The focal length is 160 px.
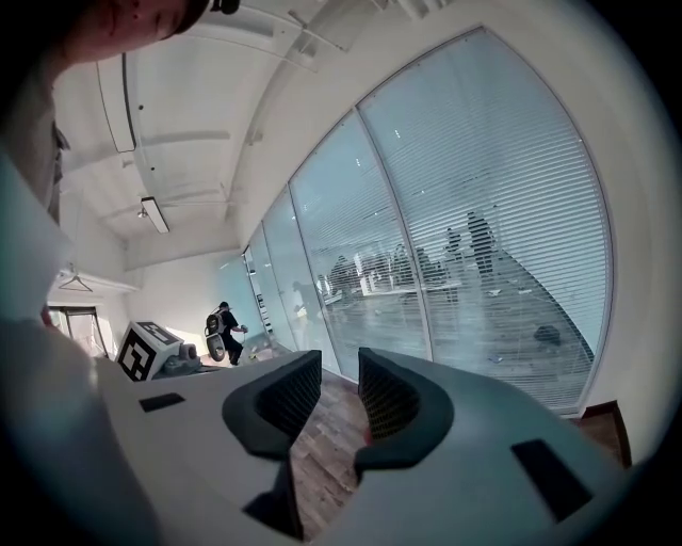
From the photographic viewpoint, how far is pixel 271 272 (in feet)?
8.936

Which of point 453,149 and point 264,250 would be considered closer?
point 453,149

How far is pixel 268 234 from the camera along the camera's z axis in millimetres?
2496

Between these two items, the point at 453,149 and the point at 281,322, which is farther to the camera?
the point at 281,322

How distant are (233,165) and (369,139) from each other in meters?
2.572

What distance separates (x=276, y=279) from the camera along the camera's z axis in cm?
260.2

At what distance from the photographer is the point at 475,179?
61.0 centimetres

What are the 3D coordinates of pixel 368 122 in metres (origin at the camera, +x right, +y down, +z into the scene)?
(0.207, -1.080, 0.915)

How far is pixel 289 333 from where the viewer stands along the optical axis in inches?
107.08

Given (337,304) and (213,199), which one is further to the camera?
(213,199)

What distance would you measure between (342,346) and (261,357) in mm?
1595

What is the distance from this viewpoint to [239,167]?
248.3 centimetres

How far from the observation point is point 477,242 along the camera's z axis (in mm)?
680

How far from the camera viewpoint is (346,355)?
164.8cm

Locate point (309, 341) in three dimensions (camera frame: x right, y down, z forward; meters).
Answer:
(-0.436, 1.024, 2.217)

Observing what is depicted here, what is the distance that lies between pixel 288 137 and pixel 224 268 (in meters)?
3.605

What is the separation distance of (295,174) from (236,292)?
3.535 m

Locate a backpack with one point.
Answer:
(214, 322)
